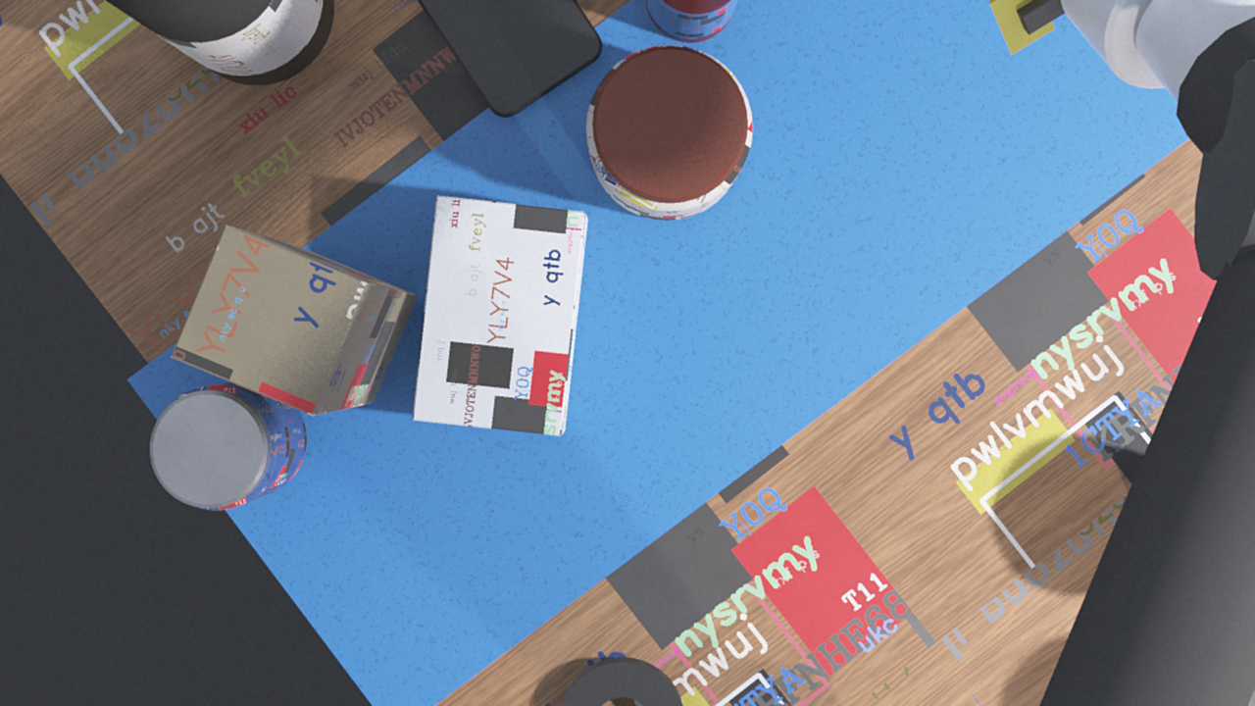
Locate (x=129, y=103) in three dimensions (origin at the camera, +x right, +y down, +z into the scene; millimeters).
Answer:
(-283, -142, 1099)

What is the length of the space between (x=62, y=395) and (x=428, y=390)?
103.6cm

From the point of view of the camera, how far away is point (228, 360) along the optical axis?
88.5cm

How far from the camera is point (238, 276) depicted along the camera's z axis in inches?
34.82

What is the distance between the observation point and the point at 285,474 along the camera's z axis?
1.05m

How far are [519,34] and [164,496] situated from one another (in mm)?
1012

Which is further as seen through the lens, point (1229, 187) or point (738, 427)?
point (738, 427)

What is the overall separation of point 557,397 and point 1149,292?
0.35m

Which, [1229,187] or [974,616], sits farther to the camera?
[974,616]

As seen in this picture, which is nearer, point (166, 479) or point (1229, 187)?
point (1229, 187)

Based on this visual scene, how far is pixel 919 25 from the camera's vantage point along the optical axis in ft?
3.60

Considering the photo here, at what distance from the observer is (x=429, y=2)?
1089 mm

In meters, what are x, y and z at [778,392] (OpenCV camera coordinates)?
(0.086, 0.023, 1.098)

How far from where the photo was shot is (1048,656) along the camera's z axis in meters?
1.10

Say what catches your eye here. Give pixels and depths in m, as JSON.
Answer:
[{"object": "jar", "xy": [669, 131], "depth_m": 0.996}]

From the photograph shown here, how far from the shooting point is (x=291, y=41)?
102.8cm

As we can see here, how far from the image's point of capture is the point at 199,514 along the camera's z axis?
6.418ft

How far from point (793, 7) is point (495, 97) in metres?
0.18
